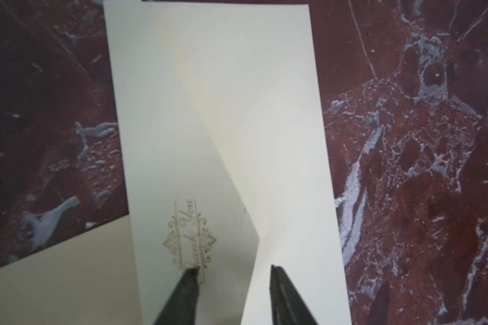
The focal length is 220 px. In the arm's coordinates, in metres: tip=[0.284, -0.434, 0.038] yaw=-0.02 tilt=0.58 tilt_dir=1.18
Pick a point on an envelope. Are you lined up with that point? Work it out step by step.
Envelope: at (212, 92)
Going straight down, the gripper lands at: (224, 257)
Gap right in the image ≈ -0.008 m
Gap up in the image ≈ 0.081 m
Image right, in the arm's axes = (cos(yaw), sin(yaw)) = (cos(-0.02), sin(-0.02)) = (1.000, -0.020)
Image up, in the arm's axes = (-sin(yaw), cos(yaw)) = (0.020, 1.000)
Move = gap right × image right + gap up × image up = -0.008 × (1.000, -0.020) + 0.081 × (0.020, 1.000) = (-0.006, 0.081) m
Target = tip + move = (0.284, -0.434) + (-0.006, 0.081) = (0.278, -0.353) m
Length of the move = √((-0.006)² + 0.081²) = 0.081 m
Lined up (within 0.02 m)? 0.081 ≥ 0.02, so no
